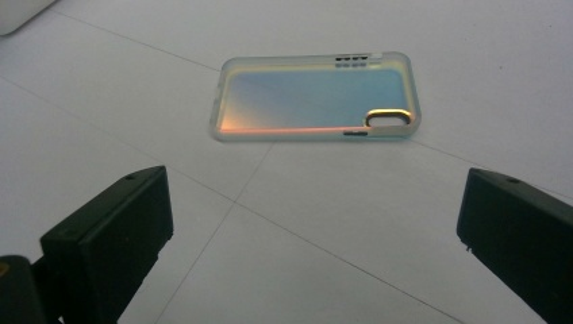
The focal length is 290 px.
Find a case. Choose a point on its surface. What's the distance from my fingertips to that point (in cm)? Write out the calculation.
Where the fingertips would meet: pixel (309, 178), depth ~ 11.2 cm
Case: pixel (314, 97), depth ~ 22.7 cm
Ahead = object depth - fingertip depth = 22.7 - 11.2 = 11.5 cm
Right of the fingertips ~ 1.3 cm
Down from the fingertips ~ -5.6 cm
Total distance = sqrt(ahead**2 + right**2 + down**2) = sqrt(11.5**2 + 1.3**2 + (-5.6)**2) = 12.9 cm
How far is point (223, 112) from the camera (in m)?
0.23
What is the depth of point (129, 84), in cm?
25.8
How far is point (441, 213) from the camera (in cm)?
17.5
